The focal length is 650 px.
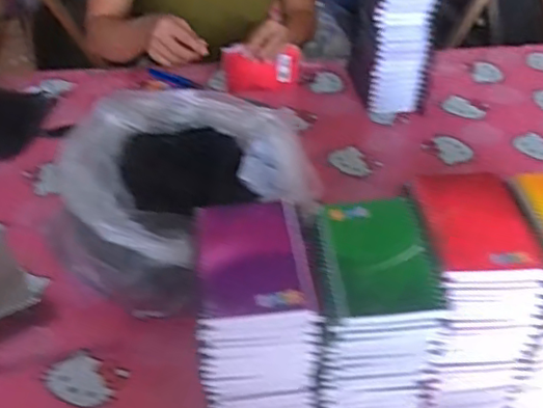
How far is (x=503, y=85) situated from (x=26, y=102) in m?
0.902

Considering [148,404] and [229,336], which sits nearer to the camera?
[229,336]

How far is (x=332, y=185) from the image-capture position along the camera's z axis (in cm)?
102.3

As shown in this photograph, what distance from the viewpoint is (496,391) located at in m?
0.596

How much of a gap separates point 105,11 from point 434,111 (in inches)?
26.58

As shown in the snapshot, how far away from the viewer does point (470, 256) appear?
515 mm

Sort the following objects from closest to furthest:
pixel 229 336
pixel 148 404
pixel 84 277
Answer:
pixel 229 336 < pixel 148 404 < pixel 84 277

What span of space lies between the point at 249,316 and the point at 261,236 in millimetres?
79

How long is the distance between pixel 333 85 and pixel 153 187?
0.600 m

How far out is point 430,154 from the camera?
1096 millimetres

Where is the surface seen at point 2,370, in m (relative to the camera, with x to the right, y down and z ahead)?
(-0.306, 0.190, 0.741)

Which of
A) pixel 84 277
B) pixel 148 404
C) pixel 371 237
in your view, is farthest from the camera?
pixel 84 277

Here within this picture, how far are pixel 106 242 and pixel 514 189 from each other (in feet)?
1.414

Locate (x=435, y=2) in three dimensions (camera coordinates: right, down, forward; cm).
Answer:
(26.9, -32.6, 109.7)

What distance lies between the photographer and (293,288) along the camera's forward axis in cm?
49.1

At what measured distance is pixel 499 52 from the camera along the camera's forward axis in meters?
1.387

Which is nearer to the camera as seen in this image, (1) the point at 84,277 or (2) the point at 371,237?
(2) the point at 371,237

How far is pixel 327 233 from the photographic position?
0.543 metres

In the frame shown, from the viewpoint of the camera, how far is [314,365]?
51.5 cm

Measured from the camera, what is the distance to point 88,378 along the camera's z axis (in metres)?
0.736

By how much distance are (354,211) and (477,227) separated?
0.104m

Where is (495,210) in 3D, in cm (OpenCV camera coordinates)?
(19.4, 0.6, 56.1)

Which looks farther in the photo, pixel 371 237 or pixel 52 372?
pixel 52 372
